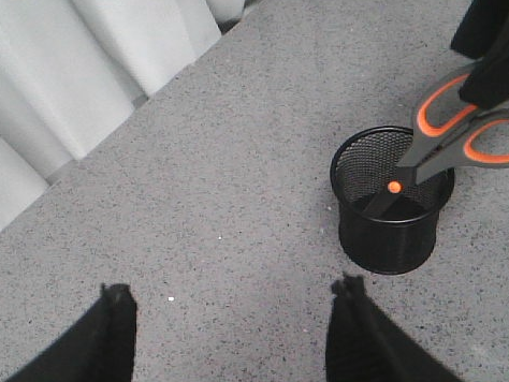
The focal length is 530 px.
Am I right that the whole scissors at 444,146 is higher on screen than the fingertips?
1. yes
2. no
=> 1
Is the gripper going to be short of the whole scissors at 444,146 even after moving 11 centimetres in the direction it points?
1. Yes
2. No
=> 1
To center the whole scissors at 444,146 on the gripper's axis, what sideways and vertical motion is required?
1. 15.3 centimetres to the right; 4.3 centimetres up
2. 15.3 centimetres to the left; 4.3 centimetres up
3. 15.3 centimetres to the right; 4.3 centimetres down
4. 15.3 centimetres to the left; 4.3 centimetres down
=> 3
